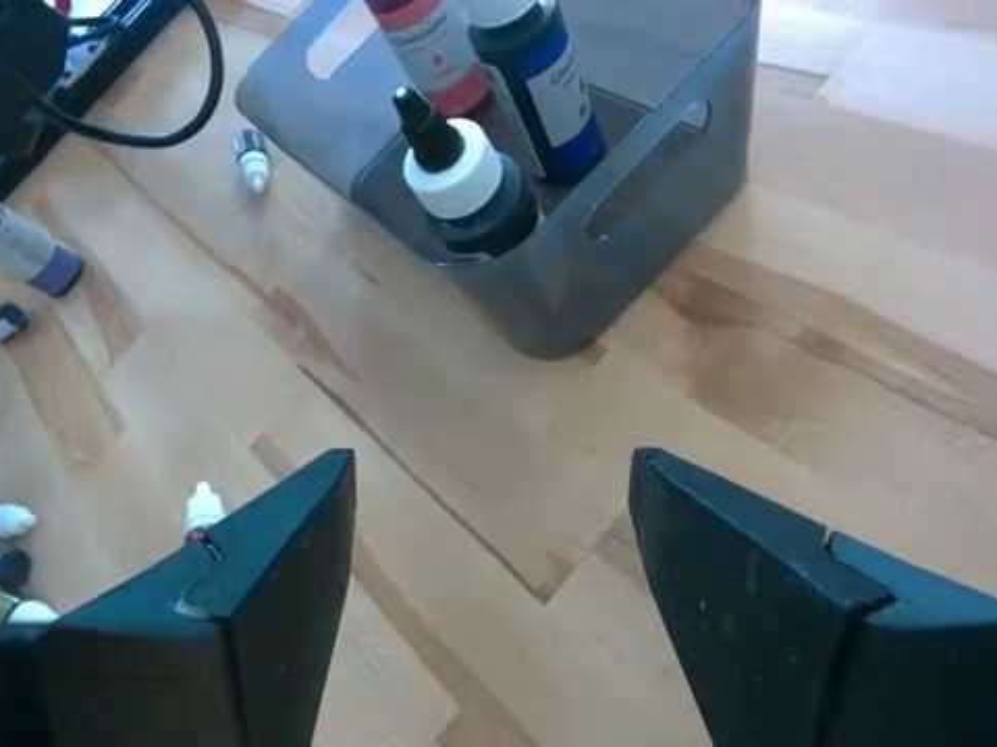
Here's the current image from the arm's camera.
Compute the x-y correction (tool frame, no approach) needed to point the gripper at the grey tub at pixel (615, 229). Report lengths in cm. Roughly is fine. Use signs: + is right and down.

4, -2

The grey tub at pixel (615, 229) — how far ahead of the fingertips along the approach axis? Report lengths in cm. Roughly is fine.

13

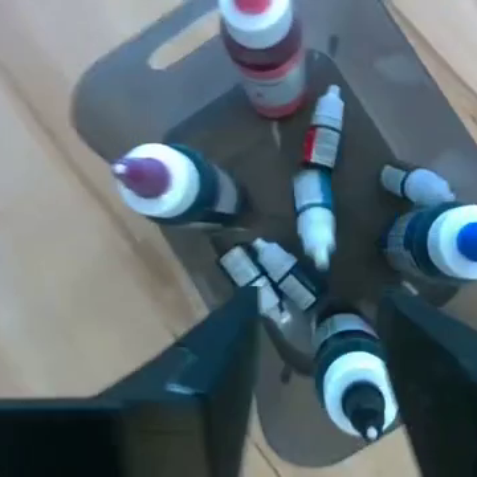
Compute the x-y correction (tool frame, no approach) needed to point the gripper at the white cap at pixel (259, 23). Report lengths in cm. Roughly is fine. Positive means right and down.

-2, -7

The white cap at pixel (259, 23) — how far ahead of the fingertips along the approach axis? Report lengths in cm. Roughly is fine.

8

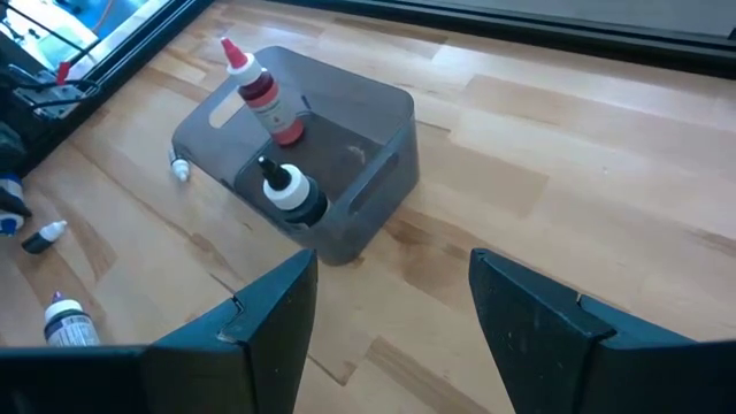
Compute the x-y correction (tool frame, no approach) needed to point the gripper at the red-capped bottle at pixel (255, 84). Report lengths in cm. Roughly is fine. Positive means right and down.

-11, -4

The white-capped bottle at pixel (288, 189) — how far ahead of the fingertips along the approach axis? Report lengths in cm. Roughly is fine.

13

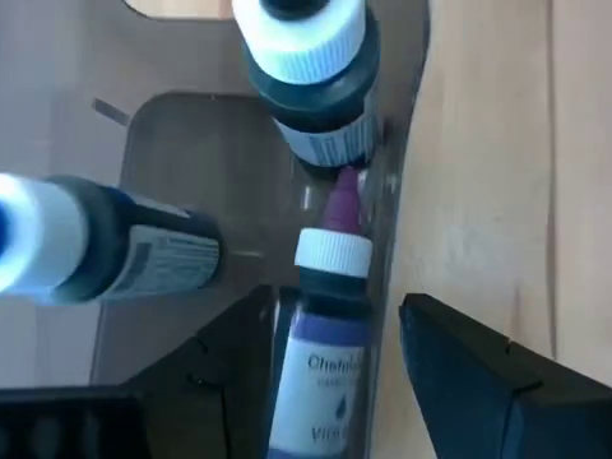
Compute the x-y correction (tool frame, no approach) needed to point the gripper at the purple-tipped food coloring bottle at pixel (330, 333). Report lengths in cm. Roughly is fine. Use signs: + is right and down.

0, 2

